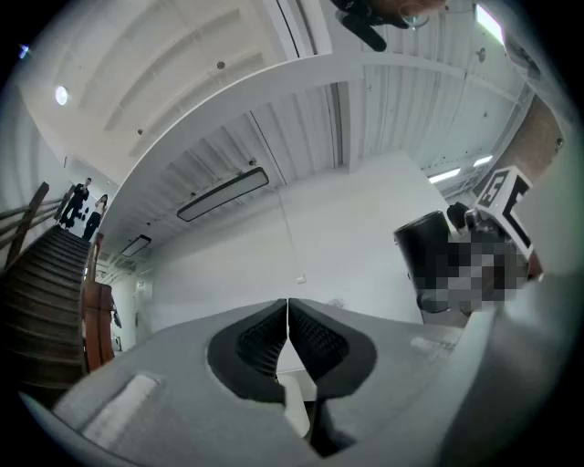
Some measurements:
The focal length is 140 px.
Along the camera's viewing axis, the point at (321, 246) is 1.5 m out.
Between the point at (243, 150) and the point at (189, 307), the one more in the foreground is the point at (243, 150).
The actual distance between the point at (298, 241) and the point at (189, 307) is close to 1.9 m.
Taking depth into account, the point at (243, 150) and the point at (321, 246) are 1.4 m apart.
In camera coordinates, the point at (392, 151) has a depth of 1.7 m.
Between the point at (298, 241) and the point at (305, 171), the one that lies farther from the camera is the point at (305, 171).
The z-distance from the camera to the point at (355, 181) is 1.7 m.
